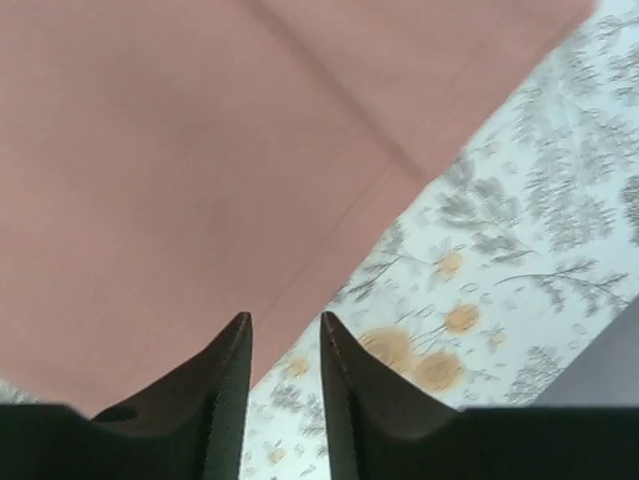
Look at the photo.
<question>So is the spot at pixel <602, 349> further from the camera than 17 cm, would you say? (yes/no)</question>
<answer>yes</answer>
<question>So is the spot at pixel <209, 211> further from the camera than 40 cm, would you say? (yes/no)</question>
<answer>no</answer>
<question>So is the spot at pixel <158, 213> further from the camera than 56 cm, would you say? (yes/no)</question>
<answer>no</answer>
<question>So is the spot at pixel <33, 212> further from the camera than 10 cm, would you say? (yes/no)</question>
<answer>yes</answer>
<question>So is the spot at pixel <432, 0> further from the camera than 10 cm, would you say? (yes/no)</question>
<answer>yes</answer>
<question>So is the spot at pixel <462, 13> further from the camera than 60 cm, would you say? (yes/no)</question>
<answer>no</answer>
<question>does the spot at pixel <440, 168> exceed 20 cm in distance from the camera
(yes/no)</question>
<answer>yes</answer>
